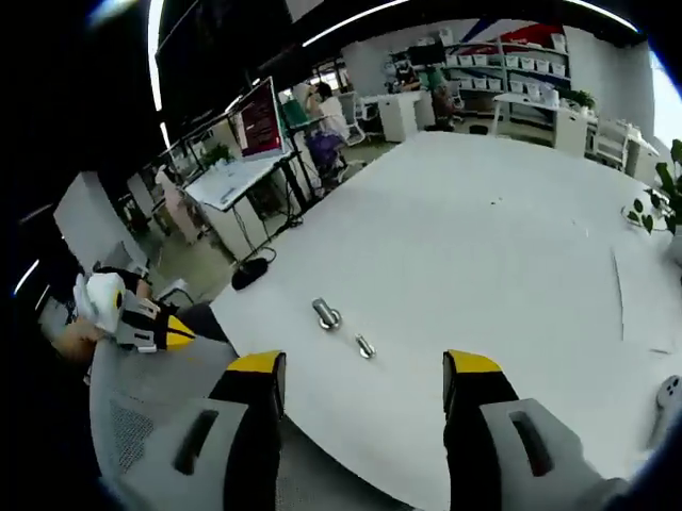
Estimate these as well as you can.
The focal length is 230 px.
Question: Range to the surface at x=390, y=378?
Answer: About 27 cm from the camera.

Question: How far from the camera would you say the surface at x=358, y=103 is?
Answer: Roughly 263 cm.

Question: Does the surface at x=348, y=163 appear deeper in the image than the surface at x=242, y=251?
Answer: yes

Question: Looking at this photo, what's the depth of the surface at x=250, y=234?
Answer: Looks like 218 cm.

